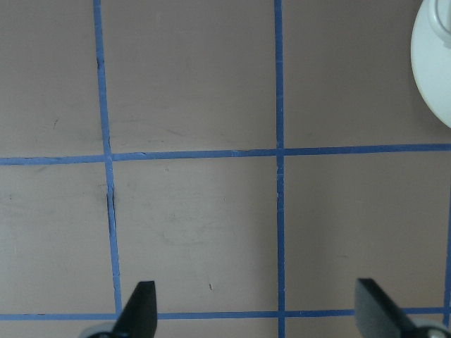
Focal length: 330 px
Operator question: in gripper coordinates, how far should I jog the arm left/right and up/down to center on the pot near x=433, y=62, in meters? right: 0.231 meters and up: 0.161 meters
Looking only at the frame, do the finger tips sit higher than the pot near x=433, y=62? no
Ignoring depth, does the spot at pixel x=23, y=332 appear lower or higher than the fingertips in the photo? lower
